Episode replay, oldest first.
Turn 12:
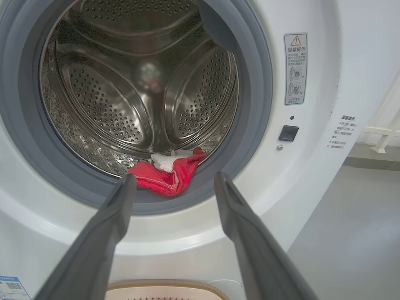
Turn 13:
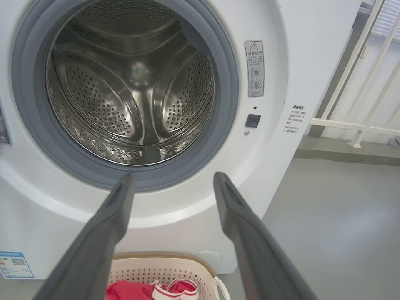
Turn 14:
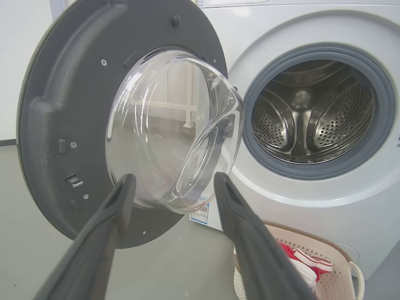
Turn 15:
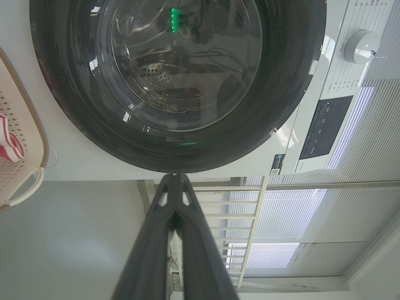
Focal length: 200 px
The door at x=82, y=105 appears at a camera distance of 38.6cm.
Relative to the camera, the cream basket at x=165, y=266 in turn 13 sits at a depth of 46.3cm.
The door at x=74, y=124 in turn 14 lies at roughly 22.7cm from the camera.
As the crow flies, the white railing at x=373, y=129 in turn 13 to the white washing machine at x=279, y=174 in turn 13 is 177.6cm.
